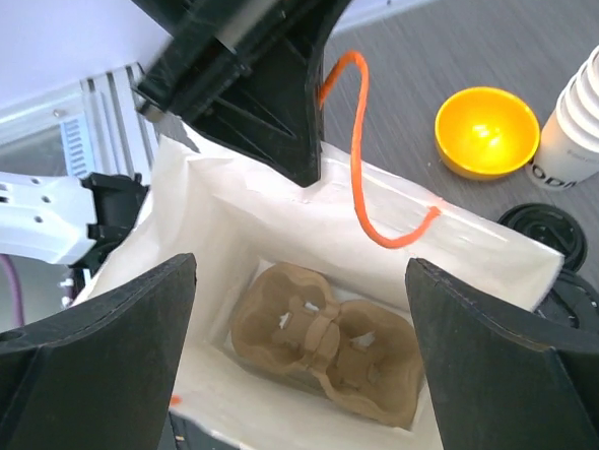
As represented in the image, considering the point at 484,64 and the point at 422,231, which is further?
the point at 484,64

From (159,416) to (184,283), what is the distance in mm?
42

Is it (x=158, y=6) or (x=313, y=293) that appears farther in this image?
(x=313, y=293)

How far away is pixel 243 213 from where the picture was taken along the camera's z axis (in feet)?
0.95

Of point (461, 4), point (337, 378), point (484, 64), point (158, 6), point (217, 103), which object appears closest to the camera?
point (158, 6)

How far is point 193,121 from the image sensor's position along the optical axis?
0.18 meters

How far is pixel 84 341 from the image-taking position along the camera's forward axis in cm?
7.7

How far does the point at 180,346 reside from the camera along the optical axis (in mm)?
135

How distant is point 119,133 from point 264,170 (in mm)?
404

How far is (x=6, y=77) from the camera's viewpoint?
54.6 cm

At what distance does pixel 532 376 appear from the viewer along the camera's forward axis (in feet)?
0.22

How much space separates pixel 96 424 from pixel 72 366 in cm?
1.8

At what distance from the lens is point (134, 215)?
36.4 cm

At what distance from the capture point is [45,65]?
0.55 m

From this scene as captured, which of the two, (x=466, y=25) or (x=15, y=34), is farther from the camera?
(x=466, y=25)

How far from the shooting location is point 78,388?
75 mm

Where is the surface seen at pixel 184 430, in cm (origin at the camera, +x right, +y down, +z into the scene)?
(-11.9, 21.2, 41.2)

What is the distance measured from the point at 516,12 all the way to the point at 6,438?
69.4 centimetres

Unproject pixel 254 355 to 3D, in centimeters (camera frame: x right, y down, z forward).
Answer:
(-4.3, 12.4, 38.1)

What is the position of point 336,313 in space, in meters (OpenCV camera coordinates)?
(0.036, 0.085, 0.383)

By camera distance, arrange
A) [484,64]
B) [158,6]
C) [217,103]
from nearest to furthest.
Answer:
[158,6], [217,103], [484,64]

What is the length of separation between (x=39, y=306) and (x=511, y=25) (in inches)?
28.41

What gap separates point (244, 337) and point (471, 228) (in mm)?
265
